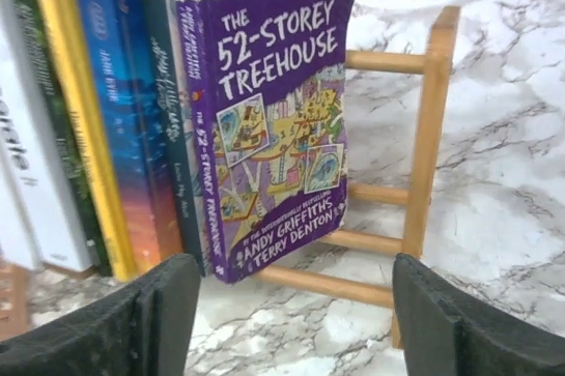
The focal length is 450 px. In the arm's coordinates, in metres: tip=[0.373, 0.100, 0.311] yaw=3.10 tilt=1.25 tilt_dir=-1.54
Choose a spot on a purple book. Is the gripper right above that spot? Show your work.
Purple book: at (262, 35)
Spot straight below the gripper: (373, 336)
Offset right in the picture ≈ -0.039 m
Offset up in the picture ≈ 0.165 m
Picture right, in the arm's axes = (cos(yaw), sin(yaw)) = (cos(3.10), sin(3.10)) = (-0.999, 0.042)
Picture up, in the arm's axes = (-sin(yaw), cos(yaw)) = (-0.042, -0.999)
Move = offset right · picture right + offset up · picture up = -0.039 · (-0.999, 0.042) + 0.165 · (-0.042, -0.999) = (0.032, -0.166) m
Target = tip + move = (0.373, 0.100) + (0.032, -0.166) = (0.405, -0.066) m
Length of the move = √(0.032² + (-0.166)²) = 0.169 m
Lined up (within 0.02 m)? 0.169 ≥ 0.02, so no
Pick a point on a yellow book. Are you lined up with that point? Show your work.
Yellow book: at (88, 113)
Spot straight below the gripper: (373, 336)
Offset right in the picture ≈ -0.147 m
Offset up in the picture ≈ 0.119 m
Picture right, in the arm's axes = (cos(yaw), sin(yaw)) = (cos(3.10), sin(3.10)) = (-0.999, 0.042)
Picture up, in the arm's axes = (-sin(yaw), cos(yaw)) = (-0.042, -0.999)
Move = offset right · picture right + offset up · picture up = -0.147 · (-0.999, 0.042) + 0.119 · (-0.042, -0.999) = (0.142, -0.125) m
Target = tip + move = (0.373, 0.100) + (0.142, -0.125) = (0.515, -0.025) m
Length of the move = √(0.142² + (-0.125)²) = 0.189 m
Lined up (within 0.02 m)? 0.189 ≥ 0.02, so no
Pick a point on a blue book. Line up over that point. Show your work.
Blue book: at (149, 154)
Spot straight below the gripper: (373, 336)
Offset right in the picture ≈ -0.119 m
Offset up in the picture ≈ 0.100 m
Picture right, in the arm's axes = (cos(yaw), sin(yaw)) = (cos(3.10), sin(3.10)) = (-0.999, 0.042)
Picture up, in the arm's axes = (-sin(yaw), cos(yaw)) = (-0.042, -0.999)
Move = offset right · picture right + offset up · picture up = -0.119 · (-0.999, 0.042) + 0.100 · (-0.042, -0.999) = (0.115, -0.105) m
Target = tip + move = (0.373, 0.100) + (0.115, -0.105) = (0.488, -0.005) m
Length of the move = √(0.115² + (-0.105)²) = 0.156 m
Lined up before moving (within 0.02 m)? 0.156 ≥ 0.02, so no
